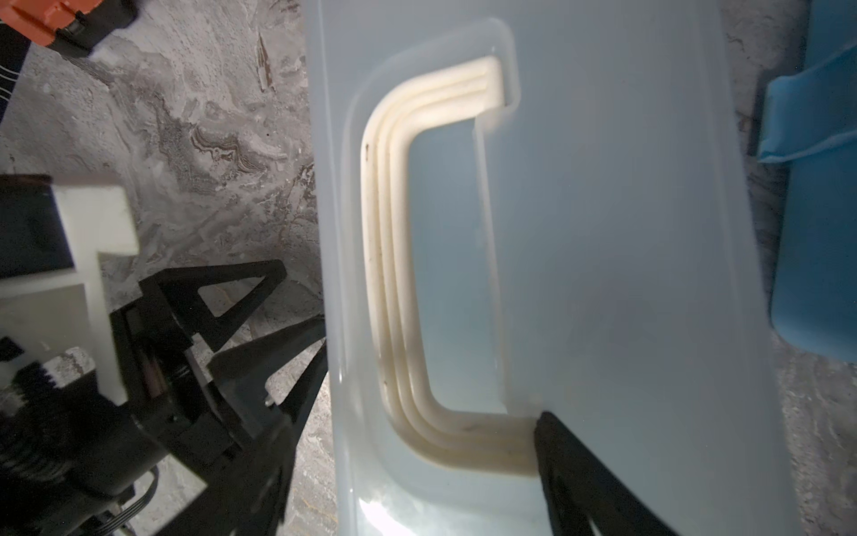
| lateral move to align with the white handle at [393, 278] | 0.9 cm left |
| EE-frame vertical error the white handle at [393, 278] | 3.8 cm up |
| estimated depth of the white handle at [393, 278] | 10.2 cm |
